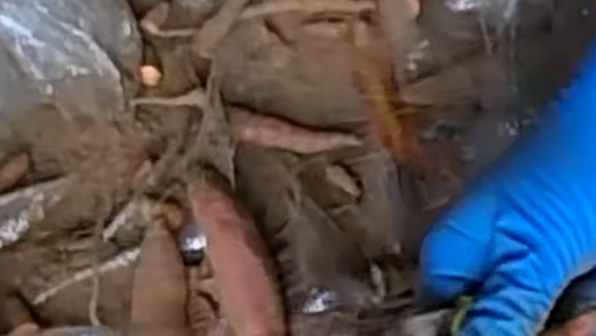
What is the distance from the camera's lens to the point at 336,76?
0.53 meters

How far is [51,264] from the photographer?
0.49 meters

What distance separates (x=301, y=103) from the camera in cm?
51.9

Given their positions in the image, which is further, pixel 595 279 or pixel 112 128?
pixel 112 128

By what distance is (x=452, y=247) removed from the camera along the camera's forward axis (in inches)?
13.56

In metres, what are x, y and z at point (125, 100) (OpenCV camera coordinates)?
(-0.084, -0.033, 0.520)

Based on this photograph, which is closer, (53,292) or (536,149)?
(536,149)

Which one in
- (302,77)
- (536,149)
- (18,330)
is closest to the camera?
(536,149)

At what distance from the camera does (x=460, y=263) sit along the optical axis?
1.124ft

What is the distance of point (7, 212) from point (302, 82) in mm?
155

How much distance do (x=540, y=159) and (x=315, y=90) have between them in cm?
20.6

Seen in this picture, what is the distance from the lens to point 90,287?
48.7 cm

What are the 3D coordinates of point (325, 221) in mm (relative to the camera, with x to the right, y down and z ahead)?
(13, 25, 480)

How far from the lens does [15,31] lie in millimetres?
519

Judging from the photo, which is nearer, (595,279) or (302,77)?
(595,279)

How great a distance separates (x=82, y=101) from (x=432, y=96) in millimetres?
172

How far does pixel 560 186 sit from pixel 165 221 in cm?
21.3

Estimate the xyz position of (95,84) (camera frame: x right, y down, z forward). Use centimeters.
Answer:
(-10.0, -4.1, 52.5)

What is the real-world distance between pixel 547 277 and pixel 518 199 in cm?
2.8

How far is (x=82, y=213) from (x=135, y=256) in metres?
0.04

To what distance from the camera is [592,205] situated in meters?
0.33

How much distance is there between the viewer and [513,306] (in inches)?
12.44

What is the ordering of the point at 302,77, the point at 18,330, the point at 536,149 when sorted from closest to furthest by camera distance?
the point at 536,149 → the point at 18,330 → the point at 302,77
